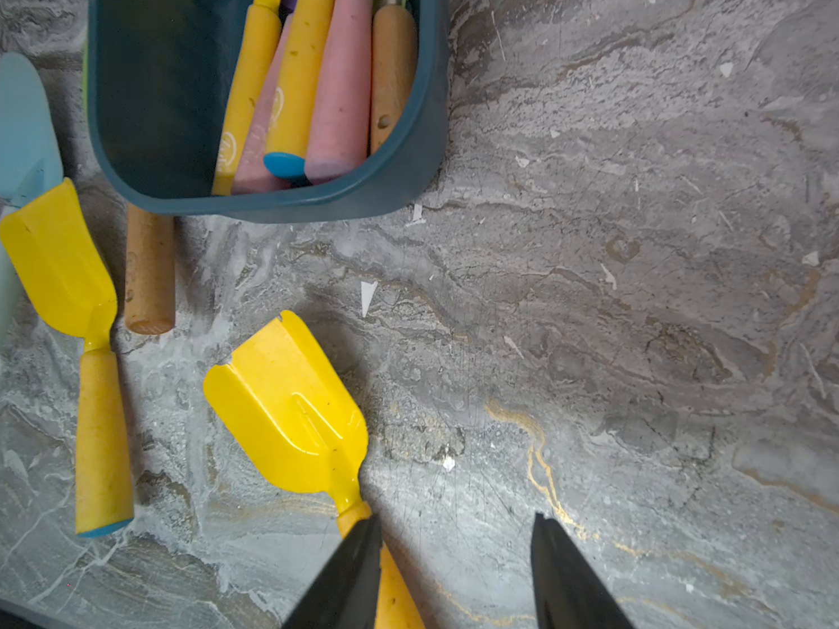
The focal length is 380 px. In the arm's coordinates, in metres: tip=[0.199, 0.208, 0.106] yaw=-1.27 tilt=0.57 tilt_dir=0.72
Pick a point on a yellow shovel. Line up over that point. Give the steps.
Yellow shovel: at (44, 236)
Where the gripper would land: (511, 442)
Gap right in the picture ~ -0.295 m
Gap up in the picture ~ 0.109 m
Picture right, in the arm's axes = (cos(yaw), sin(yaw)) = (cos(-1.27), sin(-1.27)) = (0.296, -0.955)
Picture up, in the arm's axes = (-sin(yaw), cos(yaw)) = (0.955, 0.296)
Move = gap right * picture right + gap up * picture up = -0.295 * (0.296, -0.955) + 0.109 * (0.955, 0.296) = (0.017, 0.314) m
New position = tip + move = (0.199, 0.208) + (0.017, 0.314) = (0.216, 0.522) m
Length of the move = sqrt(0.017**2 + 0.314**2) = 0.314 m
Lined up already (within 0.02 m)? 0.314 >= 0.02, so no
